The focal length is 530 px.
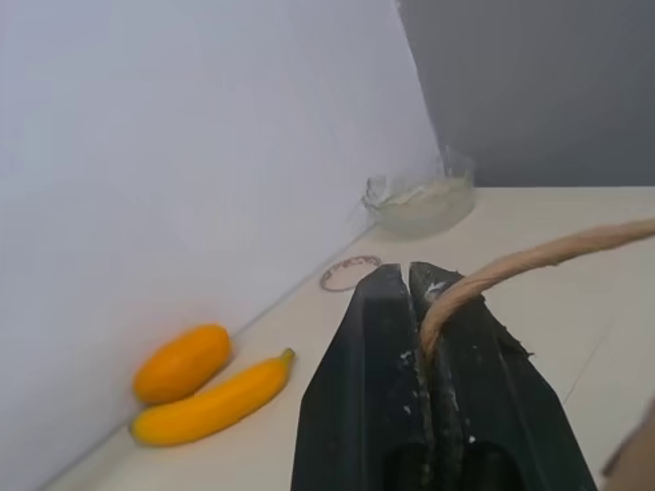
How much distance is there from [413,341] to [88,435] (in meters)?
0.598

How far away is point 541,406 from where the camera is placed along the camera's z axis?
0.061 m

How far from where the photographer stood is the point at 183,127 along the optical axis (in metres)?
0.603

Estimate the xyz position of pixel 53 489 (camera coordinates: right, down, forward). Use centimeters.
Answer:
(-26.9, 24.1, 53.7)

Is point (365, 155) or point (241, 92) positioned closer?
point (241, 92)

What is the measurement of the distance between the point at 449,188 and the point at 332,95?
0.208m

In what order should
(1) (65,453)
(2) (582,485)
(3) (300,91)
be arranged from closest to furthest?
(2) (582,485), (1) (65,453), (3) (300,91)

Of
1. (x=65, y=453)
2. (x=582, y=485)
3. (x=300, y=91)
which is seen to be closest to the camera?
(x=582, y=485)

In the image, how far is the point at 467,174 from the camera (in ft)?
2.339

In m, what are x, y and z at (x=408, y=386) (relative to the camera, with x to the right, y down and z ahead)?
(0.010, 0.017, 0.062)

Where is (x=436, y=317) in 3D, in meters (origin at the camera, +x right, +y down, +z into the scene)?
(0.015, 0.010, 0.070)

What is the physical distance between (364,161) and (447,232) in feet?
0.559

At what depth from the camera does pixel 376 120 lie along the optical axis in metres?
0.783

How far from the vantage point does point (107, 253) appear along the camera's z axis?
0.565 meters

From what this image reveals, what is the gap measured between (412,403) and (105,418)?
1.964 feet

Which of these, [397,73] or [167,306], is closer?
[167,306]

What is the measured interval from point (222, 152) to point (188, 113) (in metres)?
0.060

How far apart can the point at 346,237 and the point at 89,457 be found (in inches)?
16.37

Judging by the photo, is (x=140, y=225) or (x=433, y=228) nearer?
(x=140, y=225)

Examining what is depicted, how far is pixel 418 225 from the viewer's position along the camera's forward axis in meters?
0.706

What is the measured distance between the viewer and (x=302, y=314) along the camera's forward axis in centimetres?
64.6

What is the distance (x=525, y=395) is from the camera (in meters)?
0.061

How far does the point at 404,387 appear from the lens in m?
0.062
